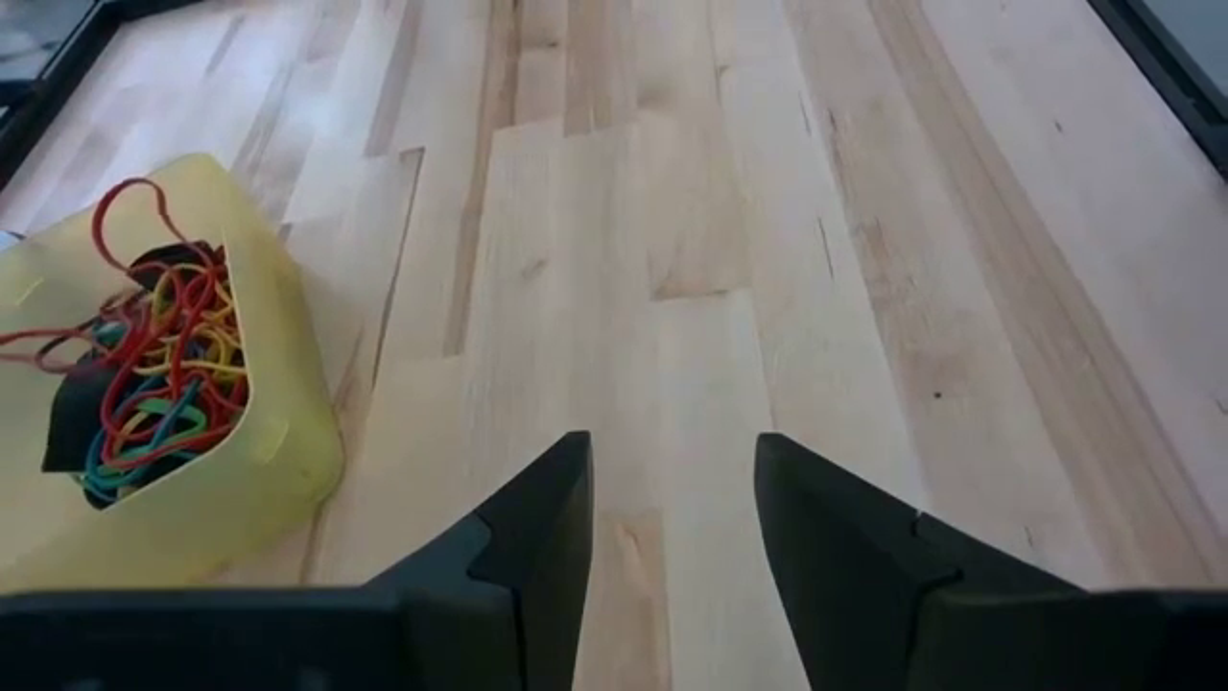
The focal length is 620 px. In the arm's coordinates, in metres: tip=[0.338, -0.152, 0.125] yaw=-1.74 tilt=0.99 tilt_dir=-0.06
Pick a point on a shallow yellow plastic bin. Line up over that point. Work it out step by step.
Shallow yellow plastic bin: pixel (250, 490)
Spot straight below the gripper: (707, 618)
Offset right in the picture ≈ -0.159 m
Offset up in the picture ≈ 0.042 m
Picture right, in the arm's axes = (cos(yaw), sin(yaw)) = (cos(-1.74), sin(-1.74)) = (-0.168, -0.986)
Picture up, in the arm's axes = (-sin(yaw), cos(yaw)) = (0.986, -0.168)
Move = offset right * picture right + offset up * picture up = -0.159 * (-0.168, -0.986) + 0.042 * (0.986, -0.168) = (0.068, 0.150) m
Target = tip + move = (0.338, -0.152) + (0.068, 0.150) = (0.406, -0.002) m
Length of the move = sqrt(0.068^2 + 0.150^2) = 0.165 m
Lined up already (within 0.02 m)? 0.165 >= 0.02, so no
